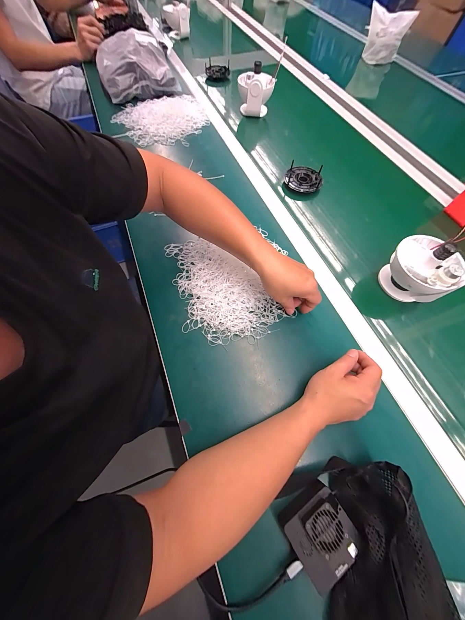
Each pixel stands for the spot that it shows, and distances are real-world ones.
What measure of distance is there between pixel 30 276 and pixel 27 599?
239 mm

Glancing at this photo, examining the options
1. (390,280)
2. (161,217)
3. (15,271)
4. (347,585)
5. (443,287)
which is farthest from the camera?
(161,217)

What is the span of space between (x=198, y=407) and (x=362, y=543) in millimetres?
257

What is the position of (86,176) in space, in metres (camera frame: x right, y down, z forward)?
(-0.160, -0.147, 0.226)

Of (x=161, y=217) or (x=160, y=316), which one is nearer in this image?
(x=160, y=316)

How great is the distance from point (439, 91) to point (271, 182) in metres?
0.947

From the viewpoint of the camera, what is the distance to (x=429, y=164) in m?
0.618

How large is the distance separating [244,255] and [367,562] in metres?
0.406

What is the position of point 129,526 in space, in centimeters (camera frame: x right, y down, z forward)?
(-9.4, 19.8, 18.8)

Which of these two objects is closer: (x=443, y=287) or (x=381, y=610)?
(x=381, y=610)

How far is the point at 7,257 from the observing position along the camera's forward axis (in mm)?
178

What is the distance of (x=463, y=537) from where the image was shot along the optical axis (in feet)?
0.882

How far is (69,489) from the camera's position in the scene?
17.6cm

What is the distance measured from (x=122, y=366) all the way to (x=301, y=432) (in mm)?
258

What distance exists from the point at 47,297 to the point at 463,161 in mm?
1377

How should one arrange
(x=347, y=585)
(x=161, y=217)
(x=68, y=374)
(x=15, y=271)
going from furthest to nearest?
(x=161, y=217) → (x=347, y=585) → (x=68, y=374) → (x=15, y=271)

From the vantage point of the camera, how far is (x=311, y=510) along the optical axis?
10.02 inches

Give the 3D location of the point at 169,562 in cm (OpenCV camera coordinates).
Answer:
(-6.0, 24.2, 19.8)

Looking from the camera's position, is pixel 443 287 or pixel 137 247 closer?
pixel 443 287

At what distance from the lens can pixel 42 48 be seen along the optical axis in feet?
2.683

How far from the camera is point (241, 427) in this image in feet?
1.030

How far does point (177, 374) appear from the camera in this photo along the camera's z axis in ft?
1.160

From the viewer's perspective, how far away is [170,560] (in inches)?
7.80
